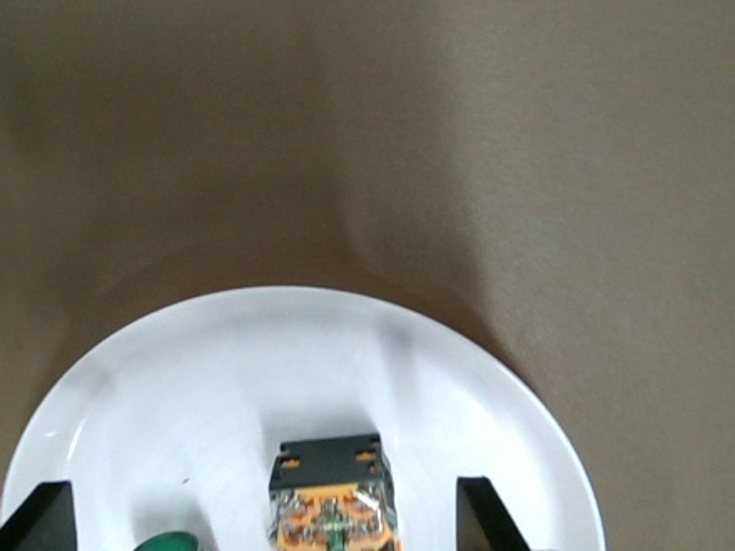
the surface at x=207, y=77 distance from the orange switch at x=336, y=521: 13.0 centimetres
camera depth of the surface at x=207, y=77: 17.9 centimetres
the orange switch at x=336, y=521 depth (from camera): 18.0 centimetres
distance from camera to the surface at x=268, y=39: 17.7 centimetres
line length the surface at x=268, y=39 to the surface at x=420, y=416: 11.9 centimetres
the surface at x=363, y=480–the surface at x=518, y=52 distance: 12.5 centimetres
